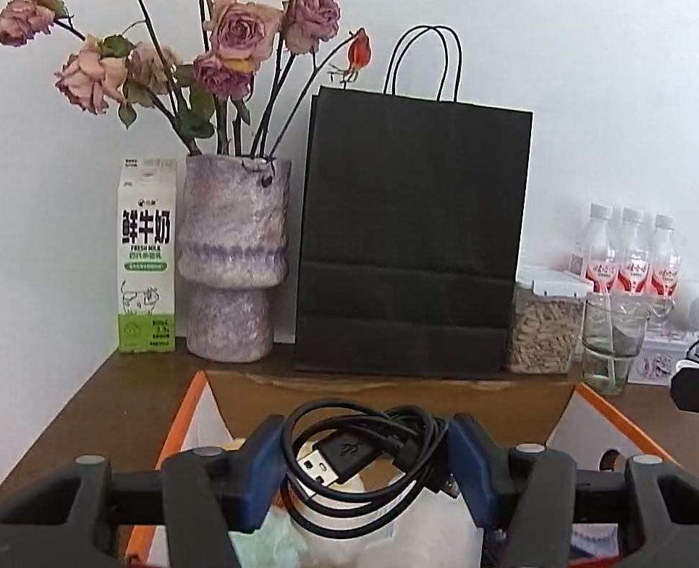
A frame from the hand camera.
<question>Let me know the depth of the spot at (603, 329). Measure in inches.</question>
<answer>25 in</answer>
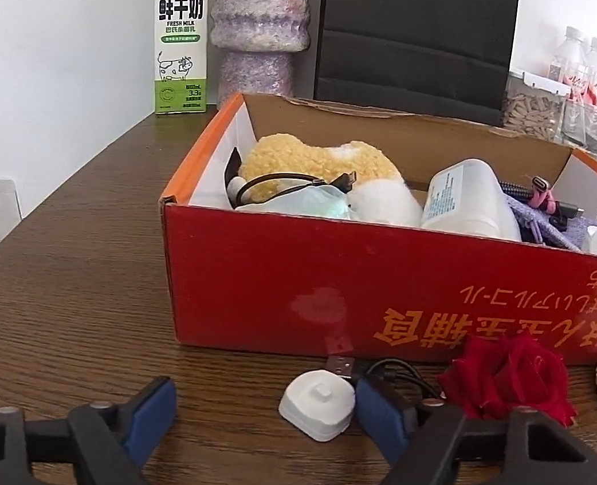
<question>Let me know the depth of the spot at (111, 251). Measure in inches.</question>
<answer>10 in</answer>
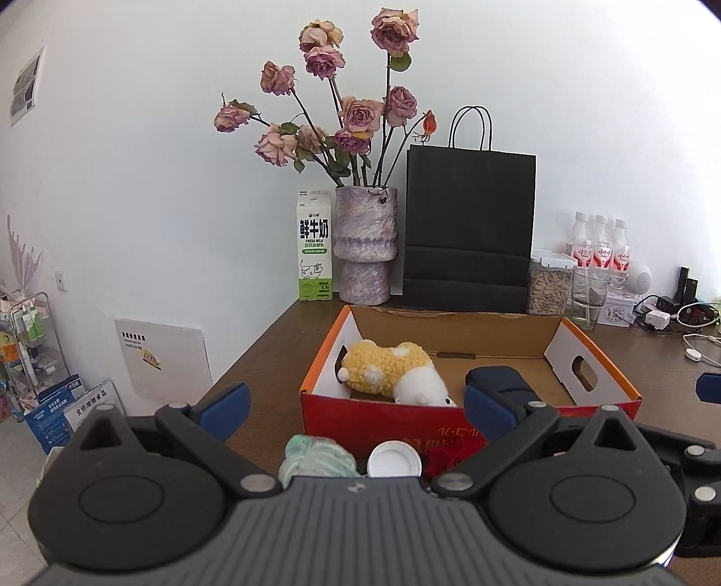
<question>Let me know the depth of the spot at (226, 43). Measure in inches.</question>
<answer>26 in</answer>
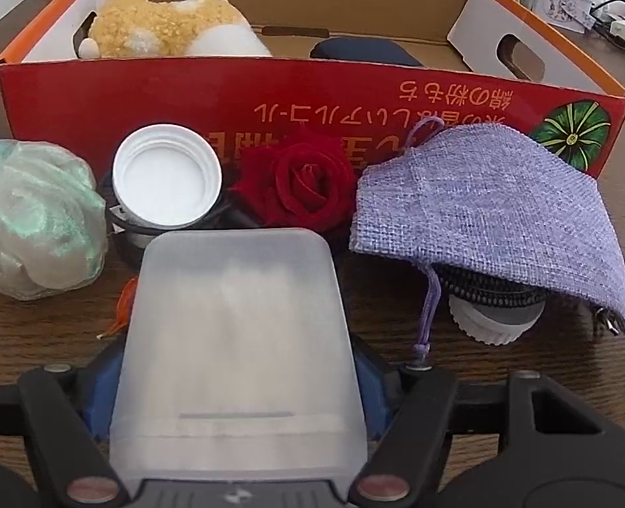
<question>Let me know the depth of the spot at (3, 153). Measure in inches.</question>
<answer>6 in</answer>
